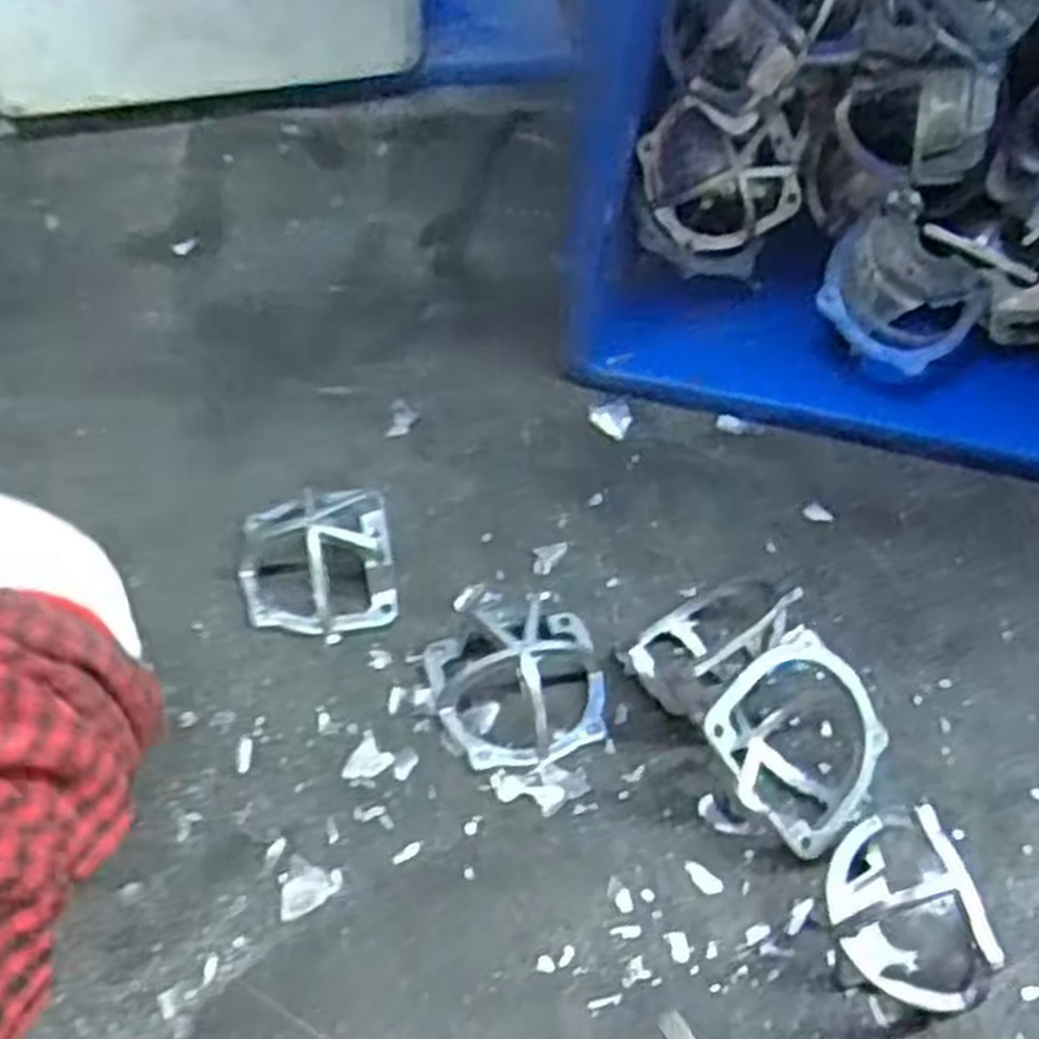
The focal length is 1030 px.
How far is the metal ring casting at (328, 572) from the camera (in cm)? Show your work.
Endpoints: (239, 563), (395, 563)
True size ≈ 7.9 cm
Size in the image = 395 - 239 = 156 px
Distance = focal length × true size / size in the image = 1030 × 7.9 / 156 = 52.2 cm
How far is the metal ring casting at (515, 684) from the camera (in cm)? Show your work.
Endpoints: (426, 682), (606, 682)
True size ≈ 8.6 cm
Size in the image = 606 - 426 = 180 px
Distance = focal length × true size / size in the image = 1030 × 8.6 / 180 = 49.2 cm
